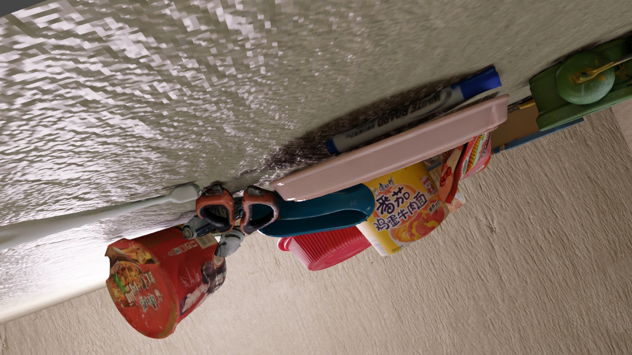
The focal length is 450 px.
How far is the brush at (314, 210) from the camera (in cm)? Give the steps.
Edge pixels: (252, 218), (374, 197)
Real span across the line of sight ≈ 14.0 cm
Span in the image = √((374 - 252)² + (218 - 197)²) = 124 px
Depth = focal length × real span / span in the image = 450 × 14.0 / 124 = 50.8 cm
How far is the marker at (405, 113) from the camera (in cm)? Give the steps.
Edge pixels: (326, 148), (498, 75)
Real span across the line of sight ≈ 15.1 cm
Span in the image = √((498 - 326)² + (148 - 75)²) = 187 px
Depth = focal length × real span / span in the image = 450 × 15.1 / 187 = 36.3 cm
